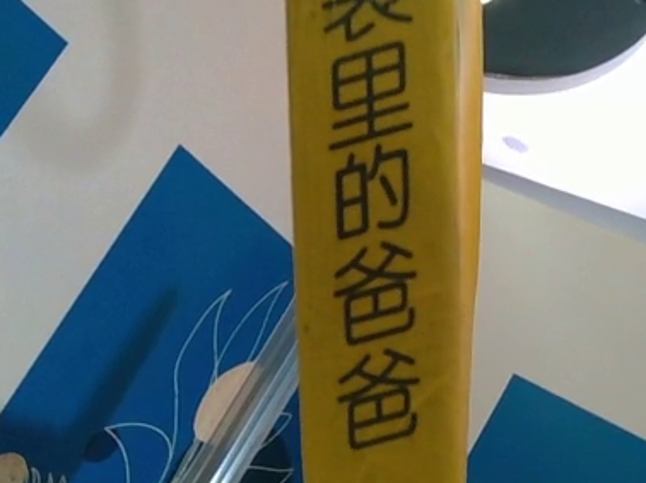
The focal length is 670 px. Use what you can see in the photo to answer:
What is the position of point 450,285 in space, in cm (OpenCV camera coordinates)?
(0.9, 0.3, 4.7)

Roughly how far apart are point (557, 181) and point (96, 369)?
9.312ft

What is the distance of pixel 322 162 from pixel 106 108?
49.7 cm

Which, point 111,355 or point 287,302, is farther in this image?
point 287,302

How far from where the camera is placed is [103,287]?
0.563 metres

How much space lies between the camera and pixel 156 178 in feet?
1.860

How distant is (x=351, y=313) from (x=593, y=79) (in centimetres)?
257.1

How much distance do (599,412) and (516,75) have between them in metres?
2.277

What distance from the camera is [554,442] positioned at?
2.037 ft

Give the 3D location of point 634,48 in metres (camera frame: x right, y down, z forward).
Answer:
(1.013, -0.628, 2.131)

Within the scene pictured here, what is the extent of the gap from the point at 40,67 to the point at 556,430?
532 mm

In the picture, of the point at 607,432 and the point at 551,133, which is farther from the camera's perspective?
the point at 551,133

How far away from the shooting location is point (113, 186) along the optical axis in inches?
21.20

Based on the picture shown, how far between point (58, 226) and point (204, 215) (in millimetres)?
139

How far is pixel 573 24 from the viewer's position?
8.412 feet

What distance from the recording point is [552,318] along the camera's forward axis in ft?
2.209

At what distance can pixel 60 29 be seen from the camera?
18.45 inches

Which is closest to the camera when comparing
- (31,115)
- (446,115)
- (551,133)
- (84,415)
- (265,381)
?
(446,115)

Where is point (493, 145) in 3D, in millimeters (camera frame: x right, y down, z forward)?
(811, -453, 3167)

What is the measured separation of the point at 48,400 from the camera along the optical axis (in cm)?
56.1

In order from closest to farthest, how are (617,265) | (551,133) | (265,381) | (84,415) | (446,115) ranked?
(446,115) → (84,415) → (617,265) → (265,381) → (551,133)

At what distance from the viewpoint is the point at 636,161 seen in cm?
257.5

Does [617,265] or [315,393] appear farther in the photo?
[617,265]
